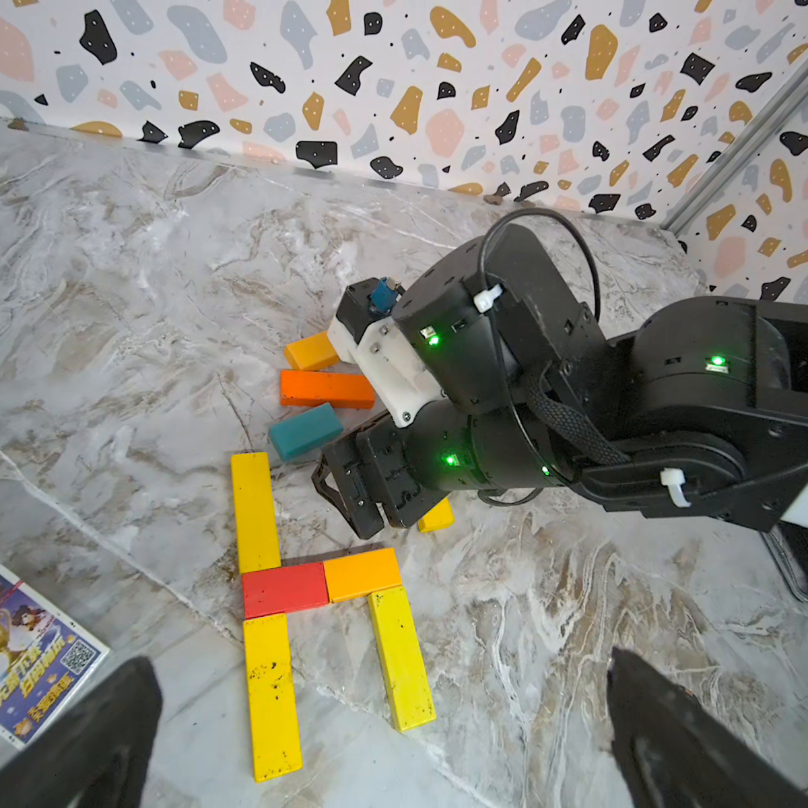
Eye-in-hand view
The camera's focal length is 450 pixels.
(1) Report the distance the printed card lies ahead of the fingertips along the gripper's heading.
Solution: Approximately 4.7 inches
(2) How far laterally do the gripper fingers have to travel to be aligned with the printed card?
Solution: Left: 8.8 inches
